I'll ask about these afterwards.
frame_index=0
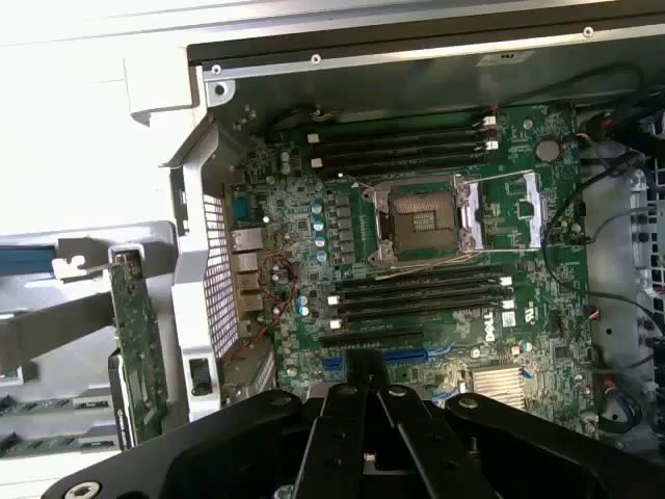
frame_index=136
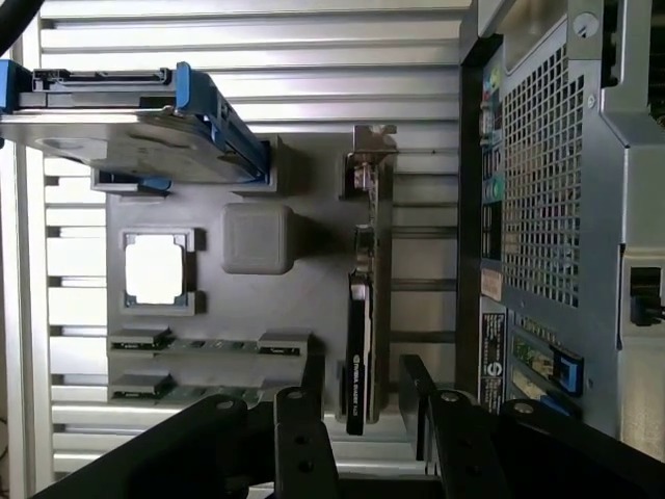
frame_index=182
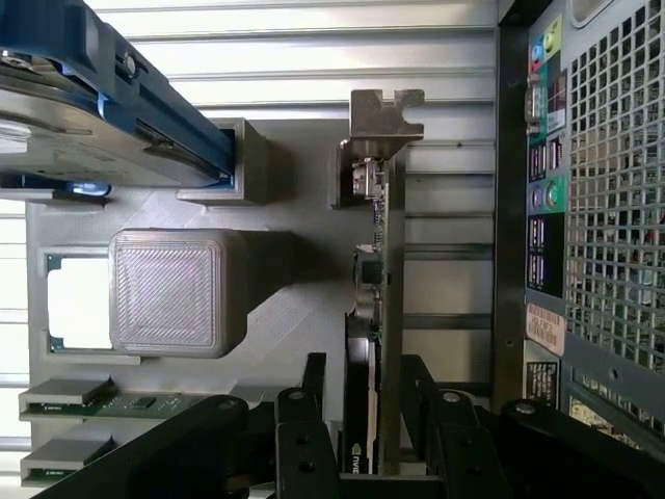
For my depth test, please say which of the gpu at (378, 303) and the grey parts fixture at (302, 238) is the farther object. The grey parts fixture, it's more distant.
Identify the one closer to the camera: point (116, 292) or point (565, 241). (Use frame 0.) Point (116, 292), I think.
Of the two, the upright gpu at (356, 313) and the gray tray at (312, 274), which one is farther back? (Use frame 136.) That's the gray tray.
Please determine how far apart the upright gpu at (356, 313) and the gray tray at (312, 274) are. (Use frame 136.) It comes to 3.3 inches.
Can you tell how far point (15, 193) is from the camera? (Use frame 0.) Its depth is about 14.8 inches.
